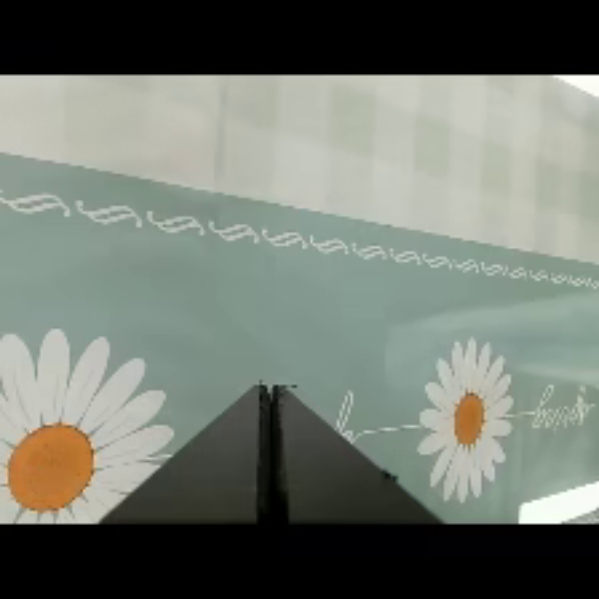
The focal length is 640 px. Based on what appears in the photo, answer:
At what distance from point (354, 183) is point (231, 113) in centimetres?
9.6

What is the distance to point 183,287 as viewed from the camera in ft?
1.040

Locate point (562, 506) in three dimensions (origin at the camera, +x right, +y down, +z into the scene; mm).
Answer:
(255, 177, 578)

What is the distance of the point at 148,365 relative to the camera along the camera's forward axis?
306mm

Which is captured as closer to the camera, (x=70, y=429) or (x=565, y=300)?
(x=70, y=429)

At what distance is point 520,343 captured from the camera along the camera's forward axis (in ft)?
1.716

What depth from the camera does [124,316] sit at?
0.297m

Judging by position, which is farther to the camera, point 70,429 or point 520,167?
point 520,167

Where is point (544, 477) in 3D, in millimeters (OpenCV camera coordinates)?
(229, 145, 555)

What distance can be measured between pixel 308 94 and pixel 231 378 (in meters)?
0.166

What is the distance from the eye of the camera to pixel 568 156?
57.1cm

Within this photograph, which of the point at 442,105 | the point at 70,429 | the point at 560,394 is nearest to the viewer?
the point at 70,429

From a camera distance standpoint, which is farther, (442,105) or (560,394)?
(560,394)

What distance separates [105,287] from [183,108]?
96 millimetres

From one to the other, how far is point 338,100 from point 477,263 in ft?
0.579

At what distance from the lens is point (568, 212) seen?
57.3 cm

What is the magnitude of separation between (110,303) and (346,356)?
15.7 centimetres

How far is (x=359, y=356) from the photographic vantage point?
1.311 feet

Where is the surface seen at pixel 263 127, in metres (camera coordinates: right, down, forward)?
(-0.009, -0.098, 0.345)

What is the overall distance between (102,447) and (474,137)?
1.132 feet

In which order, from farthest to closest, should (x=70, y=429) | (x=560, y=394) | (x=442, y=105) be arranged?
(x=560, y=394) > (x=442, y=105) > (x=70, y=429)

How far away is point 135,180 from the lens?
0.298 m

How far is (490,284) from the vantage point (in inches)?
19.40
